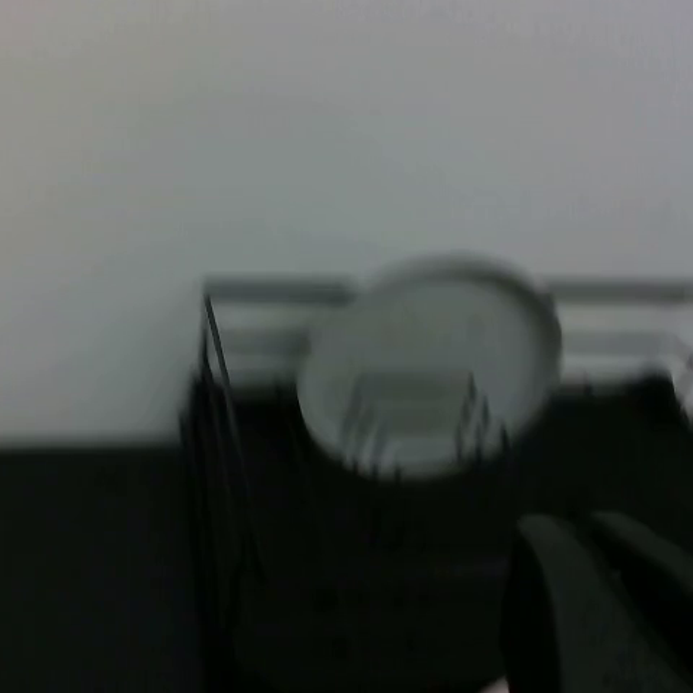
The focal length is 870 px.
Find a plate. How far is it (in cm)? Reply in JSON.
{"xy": [436, 367], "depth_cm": 65.3}
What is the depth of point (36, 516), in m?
0.67
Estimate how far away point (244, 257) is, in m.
0.67
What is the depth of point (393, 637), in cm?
56.6
